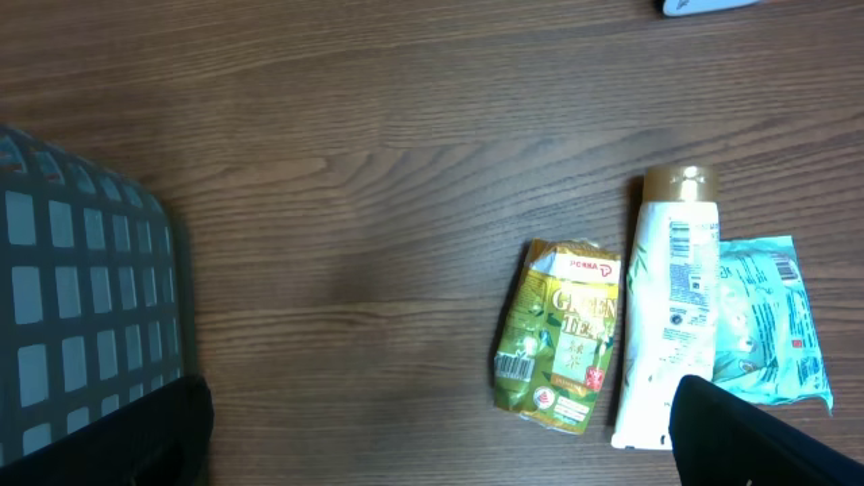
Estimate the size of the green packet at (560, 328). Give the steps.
Actual span ≈ 13.0 cm
Edge pixels: (533, 420), (587, 241)
Span in pixels = sqrt((587 - 533)^2 + (420 - 241)^2) = 187 px
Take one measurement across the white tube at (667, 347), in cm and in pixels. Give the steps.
Actual span ≈ 20.5 cm
Edge pixels: (658, 448), (684, 167)
Span in pixels = sqrt((684 - 658)^2 + (448 - 167)^2) = 282 px
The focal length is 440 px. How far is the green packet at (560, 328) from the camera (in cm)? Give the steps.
Depth = focal length * actual span / span in pixels = 440 * 13.0 / 187 = 30.6 cm
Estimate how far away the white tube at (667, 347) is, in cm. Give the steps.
Depth = focal length * actual span / span in pixels = 440 * 20.5 / 282 = 32.0 cm
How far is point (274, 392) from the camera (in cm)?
35.8
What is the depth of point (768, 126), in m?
0.347
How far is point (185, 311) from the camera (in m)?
0.359
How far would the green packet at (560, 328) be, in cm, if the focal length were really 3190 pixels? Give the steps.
Depth = focal length * actual span / span in pixels = 3190 * 13.0 / 187 = 221.8 cm
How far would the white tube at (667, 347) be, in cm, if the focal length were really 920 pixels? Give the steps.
Depth = focal length * actual span / span in pixels = 920 * 20.5 / 282 = 66.9 cm
